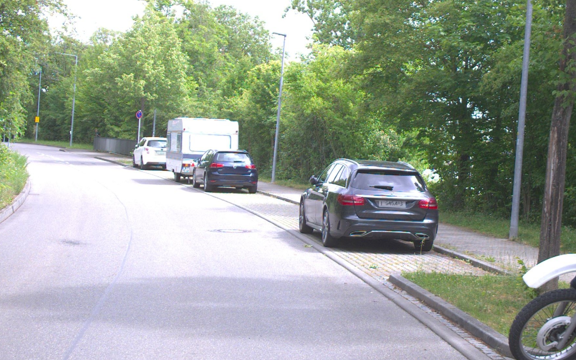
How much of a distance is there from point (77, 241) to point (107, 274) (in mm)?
4644

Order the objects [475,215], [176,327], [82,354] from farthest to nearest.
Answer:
[475,215]
[176,327]
[82,354]

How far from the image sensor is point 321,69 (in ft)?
131

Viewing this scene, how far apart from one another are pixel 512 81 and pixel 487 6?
216cm

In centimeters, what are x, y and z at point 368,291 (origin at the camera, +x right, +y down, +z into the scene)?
(94, 129, 1300)

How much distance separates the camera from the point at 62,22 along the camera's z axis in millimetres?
27866

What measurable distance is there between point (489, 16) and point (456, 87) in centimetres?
188

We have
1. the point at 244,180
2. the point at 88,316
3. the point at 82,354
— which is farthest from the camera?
the point at 244,180

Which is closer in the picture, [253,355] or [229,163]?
[253,355]

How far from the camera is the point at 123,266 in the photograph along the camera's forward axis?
49.8ft

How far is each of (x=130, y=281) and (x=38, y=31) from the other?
15424 millimetres

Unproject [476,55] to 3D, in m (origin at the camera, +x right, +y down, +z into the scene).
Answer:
(4.92, -3.22, 29.04)

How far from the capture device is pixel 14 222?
22528mm

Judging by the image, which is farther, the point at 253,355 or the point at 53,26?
the point at 53,26

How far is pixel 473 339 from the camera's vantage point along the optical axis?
9.45 metres

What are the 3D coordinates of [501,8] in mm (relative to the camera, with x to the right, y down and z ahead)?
(4718, -3746, 24615)

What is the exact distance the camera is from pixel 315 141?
44.1m

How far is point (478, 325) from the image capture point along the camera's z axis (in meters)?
9.81

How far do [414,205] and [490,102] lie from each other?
895 cm

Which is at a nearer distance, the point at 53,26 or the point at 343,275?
the point at 343,275

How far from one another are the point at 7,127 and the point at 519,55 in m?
11.2

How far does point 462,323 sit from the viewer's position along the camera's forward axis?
10.2 m

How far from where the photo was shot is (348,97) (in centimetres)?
3667
